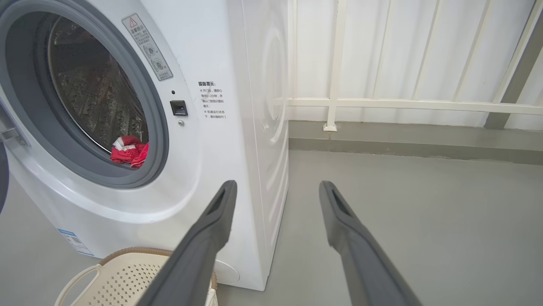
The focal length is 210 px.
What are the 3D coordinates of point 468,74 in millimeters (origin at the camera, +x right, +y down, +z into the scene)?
(920, -358, 914)

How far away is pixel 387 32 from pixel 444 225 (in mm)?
796

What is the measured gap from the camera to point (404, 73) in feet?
3.151

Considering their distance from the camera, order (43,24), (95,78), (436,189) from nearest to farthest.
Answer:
1. (43,24)
2. (95,78)
3. (436,189)

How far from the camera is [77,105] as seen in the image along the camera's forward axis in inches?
18.44

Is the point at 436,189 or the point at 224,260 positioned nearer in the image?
the point at 224,260

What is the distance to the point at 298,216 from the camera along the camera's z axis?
67.1 centimetres

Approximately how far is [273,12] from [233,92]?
220 millimetres

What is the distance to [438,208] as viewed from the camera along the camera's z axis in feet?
2.173

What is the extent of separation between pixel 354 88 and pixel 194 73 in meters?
0.975

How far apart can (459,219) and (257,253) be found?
65.3cm

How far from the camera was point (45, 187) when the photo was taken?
43.9 cm

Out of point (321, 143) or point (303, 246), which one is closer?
point (303, 246)

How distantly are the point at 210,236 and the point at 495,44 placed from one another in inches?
53.94

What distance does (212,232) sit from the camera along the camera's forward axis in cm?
7.0

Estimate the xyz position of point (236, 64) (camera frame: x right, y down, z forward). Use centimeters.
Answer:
(-3.8, -10.0, 23.7)

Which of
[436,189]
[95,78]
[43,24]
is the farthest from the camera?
[436,189]

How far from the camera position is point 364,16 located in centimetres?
88.2

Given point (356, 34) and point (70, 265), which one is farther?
point (356, 34)

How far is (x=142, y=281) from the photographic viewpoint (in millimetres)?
494

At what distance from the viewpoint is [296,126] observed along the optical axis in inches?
43.00

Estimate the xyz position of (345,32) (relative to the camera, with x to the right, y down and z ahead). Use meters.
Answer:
(0.343, -0.538, 0.924)

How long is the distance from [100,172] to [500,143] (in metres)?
1.420
